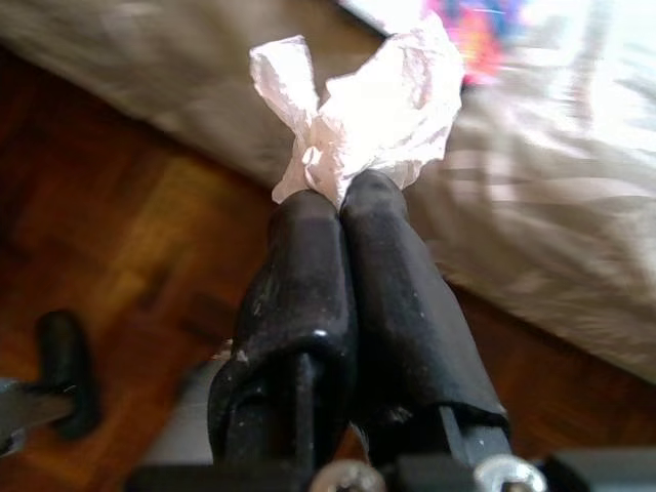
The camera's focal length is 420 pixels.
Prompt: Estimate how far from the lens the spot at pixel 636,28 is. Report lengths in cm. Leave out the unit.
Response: 26.2

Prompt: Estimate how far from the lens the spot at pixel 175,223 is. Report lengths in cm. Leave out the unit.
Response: 68.4

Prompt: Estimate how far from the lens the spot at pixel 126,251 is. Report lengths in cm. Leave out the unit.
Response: 70.4

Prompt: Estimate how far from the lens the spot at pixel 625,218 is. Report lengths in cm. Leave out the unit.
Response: 27.3

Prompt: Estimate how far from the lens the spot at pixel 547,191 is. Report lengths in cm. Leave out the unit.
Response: 27.4

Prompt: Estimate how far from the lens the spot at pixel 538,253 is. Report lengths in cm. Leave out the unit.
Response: 30.7

